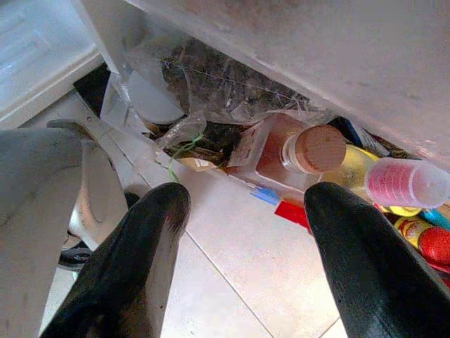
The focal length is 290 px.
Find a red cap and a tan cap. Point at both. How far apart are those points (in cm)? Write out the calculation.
Red cap: pixel (434, 239), depth ≈ 26.0 cm
Tan cap: pixel (320, 144), depth ≈ 18.9 cm
Offset across the image ≈ 15.2 cm
Depth offset = 26.0 - 18.9 = 7.1 cm
Straight-line distance = √(offset across the image² + depth offset²) = √(15.2² + 7.1²) = 16.8 cm
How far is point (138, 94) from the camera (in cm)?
36.2
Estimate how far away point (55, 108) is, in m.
0.503
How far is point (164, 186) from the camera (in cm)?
9.5
